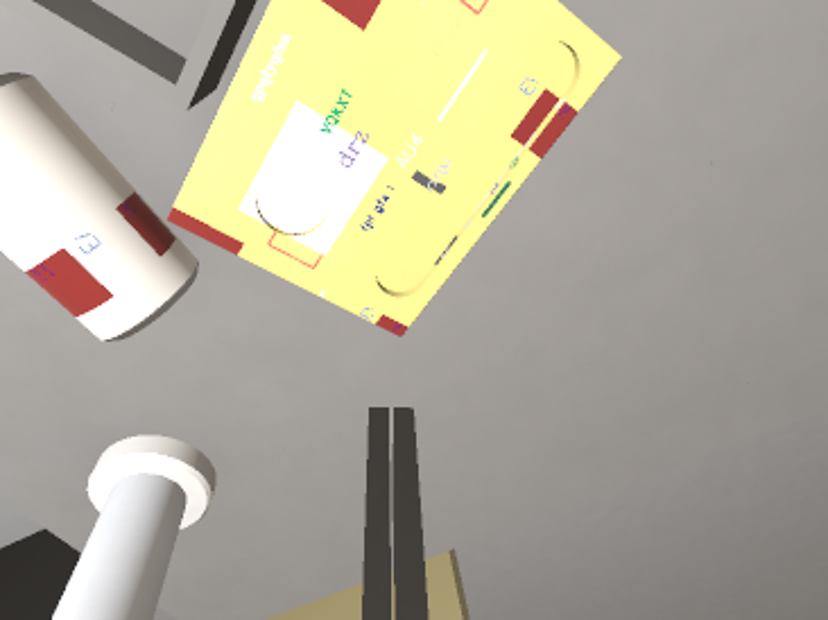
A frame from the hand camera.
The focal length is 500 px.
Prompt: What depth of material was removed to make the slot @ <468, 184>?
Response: 5 mm

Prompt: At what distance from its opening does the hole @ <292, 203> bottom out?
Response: 3 mm

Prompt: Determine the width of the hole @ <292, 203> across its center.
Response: 31 mm

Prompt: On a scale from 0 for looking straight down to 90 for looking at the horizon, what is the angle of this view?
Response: 33 degrees

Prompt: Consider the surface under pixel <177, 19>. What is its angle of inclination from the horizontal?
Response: 0 degrees

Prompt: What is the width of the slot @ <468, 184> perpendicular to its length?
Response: 25 mm

